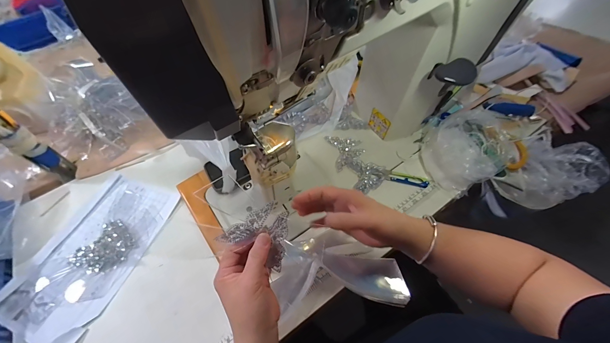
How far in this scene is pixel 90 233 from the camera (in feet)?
1.653

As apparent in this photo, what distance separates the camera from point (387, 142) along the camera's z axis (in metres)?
0.554

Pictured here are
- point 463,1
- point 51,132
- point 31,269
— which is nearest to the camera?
point 463,1

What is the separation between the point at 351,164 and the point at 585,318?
0.363 metres

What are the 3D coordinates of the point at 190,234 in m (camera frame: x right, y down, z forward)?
(-0.209, 0.114, 0.478)

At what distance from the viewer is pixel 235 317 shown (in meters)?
0.285

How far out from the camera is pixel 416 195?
0.494 metres

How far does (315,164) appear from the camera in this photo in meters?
0.526

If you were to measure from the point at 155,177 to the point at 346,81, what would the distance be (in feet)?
1.510

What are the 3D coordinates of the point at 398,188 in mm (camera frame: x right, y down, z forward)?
(177, 33, 500)

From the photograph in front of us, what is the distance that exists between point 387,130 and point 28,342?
697 mm

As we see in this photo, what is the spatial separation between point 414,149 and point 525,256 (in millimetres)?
271

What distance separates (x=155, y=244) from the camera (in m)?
0.479

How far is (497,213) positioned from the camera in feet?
1.872

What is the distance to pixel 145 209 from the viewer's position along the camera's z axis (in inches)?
20.71

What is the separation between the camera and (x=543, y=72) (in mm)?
621

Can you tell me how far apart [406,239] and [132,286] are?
443 millimetres

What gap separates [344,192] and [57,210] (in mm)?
612

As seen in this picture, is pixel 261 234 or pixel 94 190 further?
pixel 94 190

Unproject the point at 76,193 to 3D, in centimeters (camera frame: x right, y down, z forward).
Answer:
(-48.4, 4.7, 55.5)

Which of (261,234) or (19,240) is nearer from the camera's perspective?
(261,234)

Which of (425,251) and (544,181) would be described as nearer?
(425,251)

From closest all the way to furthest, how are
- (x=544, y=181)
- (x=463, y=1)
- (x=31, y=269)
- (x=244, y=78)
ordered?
1. (x=244, y=78)
2. (x=463, y=1)
3. (x=31, y=269)
4. (x=544, y=181)
